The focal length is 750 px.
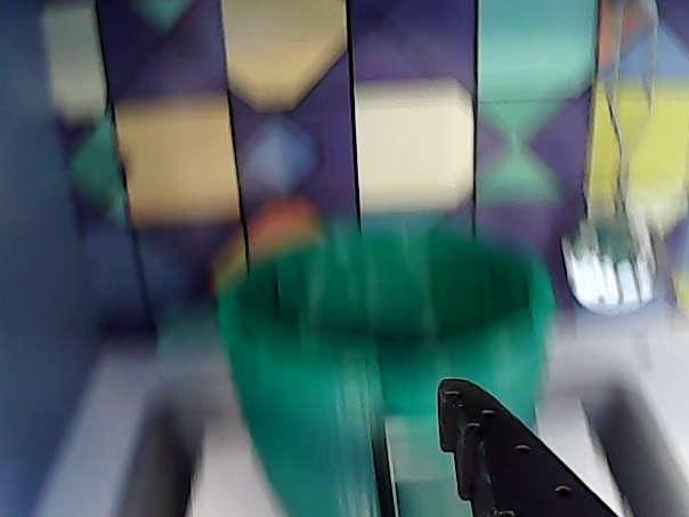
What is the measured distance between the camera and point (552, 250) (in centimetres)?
41.6

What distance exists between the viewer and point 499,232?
0.412 meters

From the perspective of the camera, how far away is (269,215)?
0.402m

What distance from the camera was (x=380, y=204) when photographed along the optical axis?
404mm
